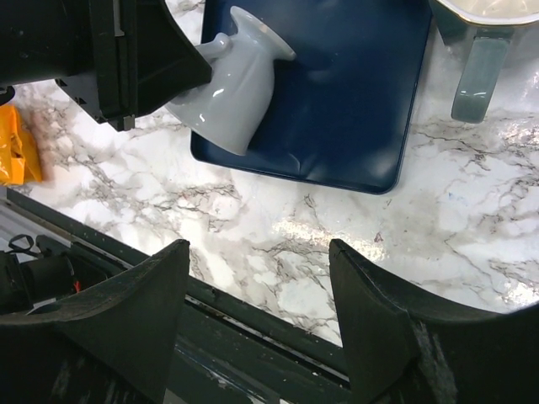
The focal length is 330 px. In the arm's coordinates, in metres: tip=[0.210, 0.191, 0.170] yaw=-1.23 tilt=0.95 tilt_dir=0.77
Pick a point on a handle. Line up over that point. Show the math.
Handle: pixel (491, 44)
Going straight down, the gripper lands at: (358, 219)
Gap right in the image ~ 0.091 m
Gap up in the image ~ 0.090 m
Image right, in the arm's axes = (cos(yaw), sin(yaw)) = (cos(-1.23), sin(-1.23)) = (0.334, -0.942)
Image up, in the arm's axes = (-sin(yaw), cos(yaw)) = (0.942, 0.334)
Move = gap right * image right + gap up * image up = 0.091 * (0.334, -0.942) + 0.090 * (0.942, 0.334) = (0.115, -0.056) m
New position = tip + move = (0.210, 0.191) + (0.115, -0.056) = (0.325, 0.135) m
Length of the move = sqrt(0.115**2 + (-0.056)**2) = 0.128 m
Lined up to begin with (within 0.02 m)? 0.128 >= 0.02, so no
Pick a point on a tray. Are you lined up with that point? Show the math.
Tray: pixel (333, 128)
Going straight down, the gripper lands at: (358, 219)
Gap right in the image ~ -0.019 m
Gap up in the image ~ 0.079 m
Image right, in the arm's axes = (cos(yaw), sin(yaw)) = (cos(-1.23), sin(-1.23)) = (0.334, -0.942)
Image up, in the arm's axes = (-sin(yaw), cos(yaw)) = (0.942, 0.334)
Move = gap right * image right + gap up * image up = -0.019 * (0.334, -0.942) + 0.079 * (0.942, 0.334) = (0.068, 0.044) m
New position = tip + move = (0.210, 0.191) + (0.068, 0.044) = (0.278, 0.235) m
Length of the move = sqrt(0.068**2 + 0.044**2) = 0.081 m
Lined up (within 0.02 m)? 0.081 >= 0.02, so no
